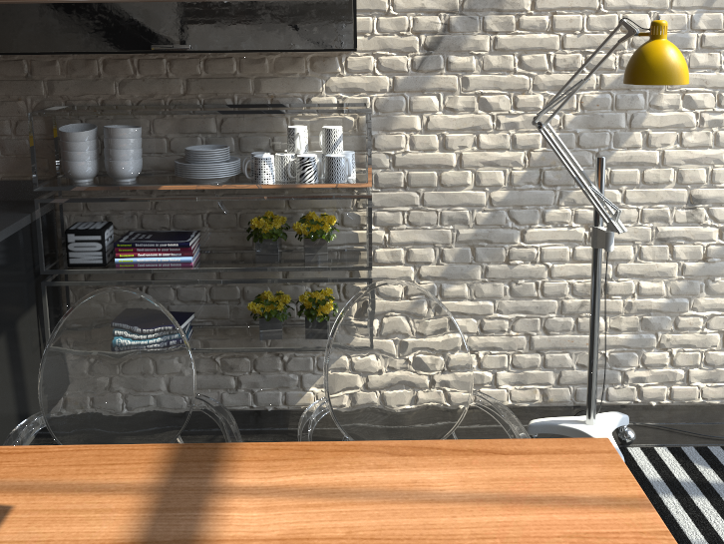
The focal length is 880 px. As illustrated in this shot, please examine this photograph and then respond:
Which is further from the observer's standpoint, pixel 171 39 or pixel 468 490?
pixel 171 39

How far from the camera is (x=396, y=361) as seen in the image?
224cm

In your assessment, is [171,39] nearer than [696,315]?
Yes

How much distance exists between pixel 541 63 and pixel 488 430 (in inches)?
58.2

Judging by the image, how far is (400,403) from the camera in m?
2.25

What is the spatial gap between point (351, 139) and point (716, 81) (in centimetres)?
147

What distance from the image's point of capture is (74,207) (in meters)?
3.53

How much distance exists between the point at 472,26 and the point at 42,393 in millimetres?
2144

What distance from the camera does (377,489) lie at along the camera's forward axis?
1.70 m

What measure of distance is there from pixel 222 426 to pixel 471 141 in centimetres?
183

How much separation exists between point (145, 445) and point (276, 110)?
1.61 metres

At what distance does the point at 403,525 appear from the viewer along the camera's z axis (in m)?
1.58

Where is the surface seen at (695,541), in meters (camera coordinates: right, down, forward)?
(1.04, 0.83, 2.83)

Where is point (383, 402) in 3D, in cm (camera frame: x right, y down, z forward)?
(5, 33, 224)

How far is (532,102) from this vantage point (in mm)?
3478

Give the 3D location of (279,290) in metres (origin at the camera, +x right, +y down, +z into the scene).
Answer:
(-0.33, 0.07, 3.57)

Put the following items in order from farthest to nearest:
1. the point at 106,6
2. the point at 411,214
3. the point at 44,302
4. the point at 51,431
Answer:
the point at 411,214, the point at 44,302, the point at 106,6, the point at 51,431

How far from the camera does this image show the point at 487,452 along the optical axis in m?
1.84

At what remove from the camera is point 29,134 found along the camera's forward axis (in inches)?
125

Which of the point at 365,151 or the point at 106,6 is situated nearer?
the point at 106,6

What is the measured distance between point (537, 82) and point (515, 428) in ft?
5.91

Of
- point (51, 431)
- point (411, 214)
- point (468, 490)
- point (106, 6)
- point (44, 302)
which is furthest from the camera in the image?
point (411, 214)

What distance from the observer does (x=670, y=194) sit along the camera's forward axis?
11.8 ft
